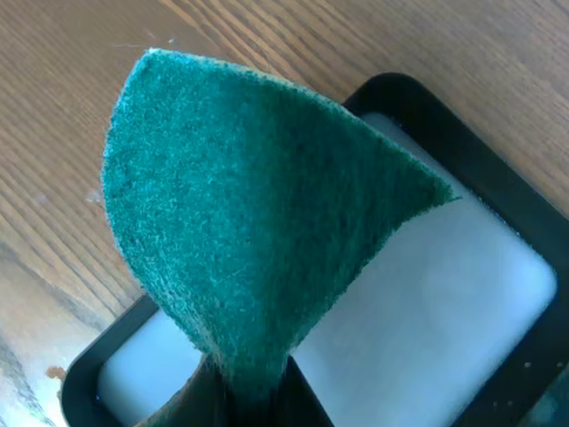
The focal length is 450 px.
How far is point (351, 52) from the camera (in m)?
0.307
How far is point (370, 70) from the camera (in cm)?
30.5
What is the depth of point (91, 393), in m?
0.253
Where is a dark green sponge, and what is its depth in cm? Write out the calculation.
Location: (263, 191)
Endpoints: (146, 288), (323, 98)
Size in pixels = √((323 - 146)² + (288 - 98)²) = 260 px
Real size ≈ 4.9 cm
Depth = focal length × real size / size in pixels = 450 × 4.9 / 260 = 8.5 cm
